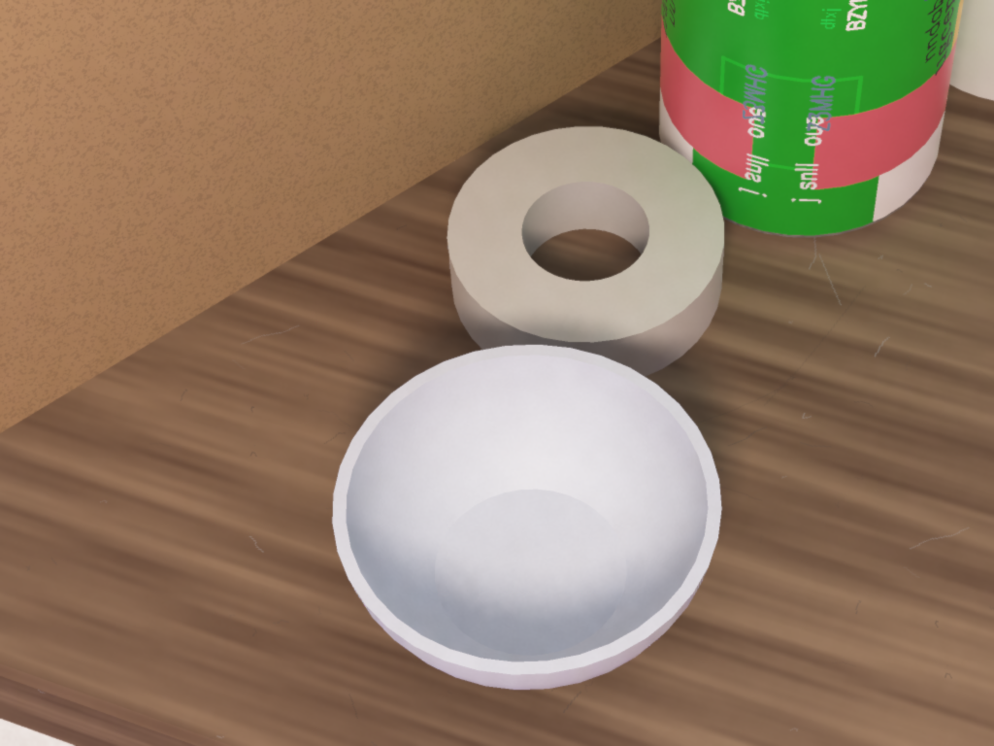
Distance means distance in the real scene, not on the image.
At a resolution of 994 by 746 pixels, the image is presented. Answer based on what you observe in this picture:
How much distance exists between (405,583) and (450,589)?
1.2cm

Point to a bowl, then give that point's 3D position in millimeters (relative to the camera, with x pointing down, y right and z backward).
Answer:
(527,515), at (34, 7, -548)

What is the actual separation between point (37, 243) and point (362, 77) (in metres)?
0.092

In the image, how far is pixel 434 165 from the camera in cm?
61.4

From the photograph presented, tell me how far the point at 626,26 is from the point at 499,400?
0.439 ft

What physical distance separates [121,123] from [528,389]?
113 mm

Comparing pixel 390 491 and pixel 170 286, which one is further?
pixel 170 286

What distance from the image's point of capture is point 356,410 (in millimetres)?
572

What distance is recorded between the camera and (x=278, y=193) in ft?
1.902

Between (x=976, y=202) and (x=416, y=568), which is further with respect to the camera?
(x=976, y=202)

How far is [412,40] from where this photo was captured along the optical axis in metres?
0.573

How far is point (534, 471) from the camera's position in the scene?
55.2 cm

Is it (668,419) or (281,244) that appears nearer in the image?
(668,419)

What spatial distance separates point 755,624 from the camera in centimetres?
53.2

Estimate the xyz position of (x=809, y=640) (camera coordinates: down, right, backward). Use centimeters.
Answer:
(6.1, 7.1, -52.9)

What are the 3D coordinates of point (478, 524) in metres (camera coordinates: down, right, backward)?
(0.036, -0.004, -0.547)

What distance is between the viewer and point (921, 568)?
21.22 inches

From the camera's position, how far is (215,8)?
0.520 meters
